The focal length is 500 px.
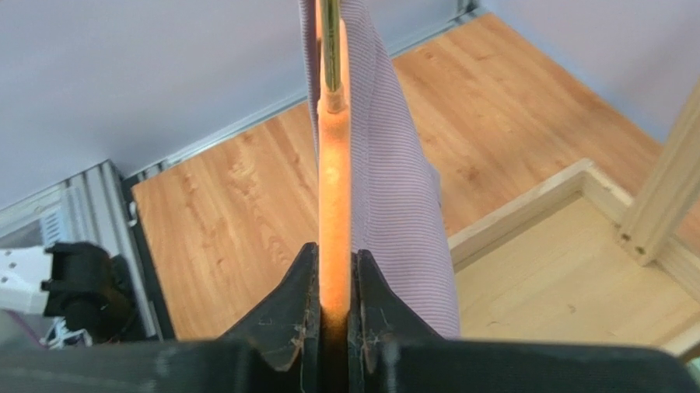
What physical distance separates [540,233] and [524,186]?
0.080 metres

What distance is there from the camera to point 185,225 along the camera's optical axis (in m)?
0.761

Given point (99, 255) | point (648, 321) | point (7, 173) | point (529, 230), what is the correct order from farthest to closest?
point (7, 173) → point (529, 230) → point (99, 255) → point (648, 321)

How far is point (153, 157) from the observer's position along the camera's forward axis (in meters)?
0.913

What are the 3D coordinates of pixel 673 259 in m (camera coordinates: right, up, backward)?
(0.366, -0.072, -0.568)

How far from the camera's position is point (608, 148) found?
0.709m

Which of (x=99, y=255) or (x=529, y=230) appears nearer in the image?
(x=99, y=255)

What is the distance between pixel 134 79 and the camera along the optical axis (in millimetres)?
791

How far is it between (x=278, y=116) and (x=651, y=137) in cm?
57.3

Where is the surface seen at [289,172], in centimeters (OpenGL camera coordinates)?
(-9.5, 3.8, -78.5)

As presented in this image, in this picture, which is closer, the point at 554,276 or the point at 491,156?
the point at 554,276

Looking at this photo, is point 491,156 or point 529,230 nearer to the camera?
point 529,230

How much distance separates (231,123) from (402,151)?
795 millimetres

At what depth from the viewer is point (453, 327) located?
0.558 feet

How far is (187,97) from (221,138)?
9.6 cm

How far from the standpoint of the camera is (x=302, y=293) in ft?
0.339

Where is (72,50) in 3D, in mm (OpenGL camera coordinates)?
(-402, 212, -717)

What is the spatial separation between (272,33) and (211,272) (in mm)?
412

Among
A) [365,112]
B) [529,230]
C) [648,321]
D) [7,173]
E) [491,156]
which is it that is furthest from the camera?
[7,173]

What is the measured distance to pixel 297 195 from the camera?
2.480ft

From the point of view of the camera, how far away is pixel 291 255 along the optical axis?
0.697 meters

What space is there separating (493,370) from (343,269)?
0.070 m

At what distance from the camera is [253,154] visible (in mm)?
821
